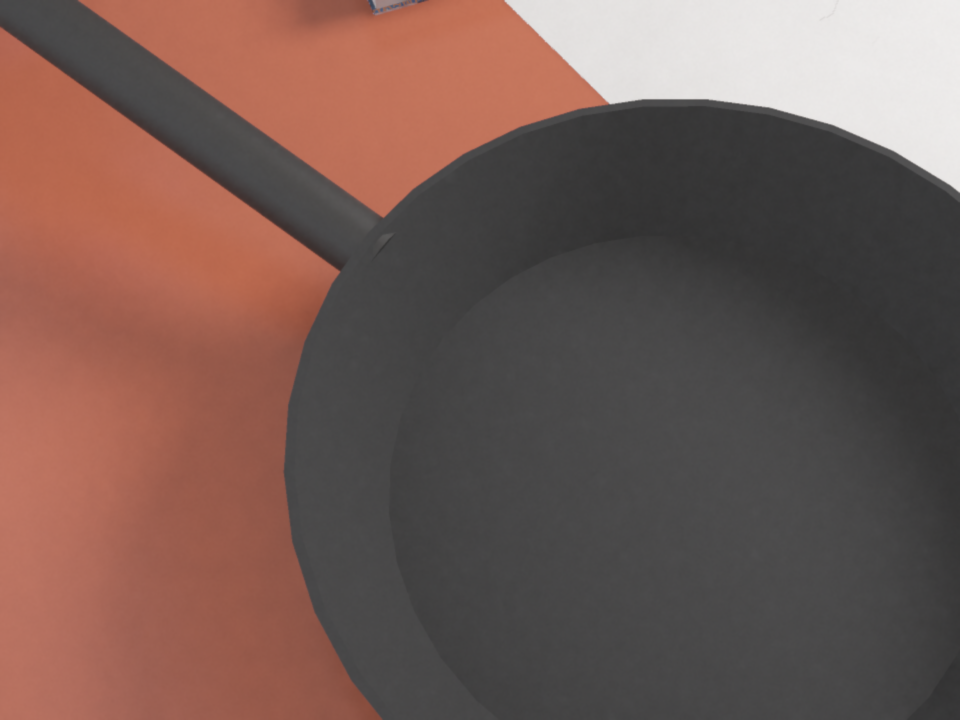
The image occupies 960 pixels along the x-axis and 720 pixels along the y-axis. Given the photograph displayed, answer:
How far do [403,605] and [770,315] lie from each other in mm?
157

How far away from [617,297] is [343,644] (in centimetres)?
15.8

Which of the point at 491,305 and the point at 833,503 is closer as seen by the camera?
the point at 833,503

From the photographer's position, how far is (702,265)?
43.5 centimetres

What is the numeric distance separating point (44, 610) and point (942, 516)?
277 millimetres

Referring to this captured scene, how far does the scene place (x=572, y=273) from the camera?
0.434 m

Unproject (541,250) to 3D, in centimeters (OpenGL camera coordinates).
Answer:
(2.1, 3.7, -43.4)

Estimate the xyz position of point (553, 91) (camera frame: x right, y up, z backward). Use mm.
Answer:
(27, 100, -474)

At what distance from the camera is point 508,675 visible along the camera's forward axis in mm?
373

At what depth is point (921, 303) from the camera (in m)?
0.415

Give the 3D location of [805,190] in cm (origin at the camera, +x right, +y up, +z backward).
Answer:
(10.8, 5.6, -42.3)

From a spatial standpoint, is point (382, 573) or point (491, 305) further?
point (491, 305)

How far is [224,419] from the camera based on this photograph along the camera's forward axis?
1.360 feet

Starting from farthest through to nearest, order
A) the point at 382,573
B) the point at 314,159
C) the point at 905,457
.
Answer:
1. the point at 314,159
2. the point at 905,457
3. the point at 382,573

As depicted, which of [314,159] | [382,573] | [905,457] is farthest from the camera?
[314,159]

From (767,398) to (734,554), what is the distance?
0.180ft

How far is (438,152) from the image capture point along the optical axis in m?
0.462

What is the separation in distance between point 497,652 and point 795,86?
0.241 metres

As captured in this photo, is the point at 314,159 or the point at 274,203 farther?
the point at 314,159

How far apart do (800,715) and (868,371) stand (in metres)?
0.116

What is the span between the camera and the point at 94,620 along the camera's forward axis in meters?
0.385

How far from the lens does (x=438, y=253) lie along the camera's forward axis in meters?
0.412

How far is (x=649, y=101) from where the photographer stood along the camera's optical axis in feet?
1.364
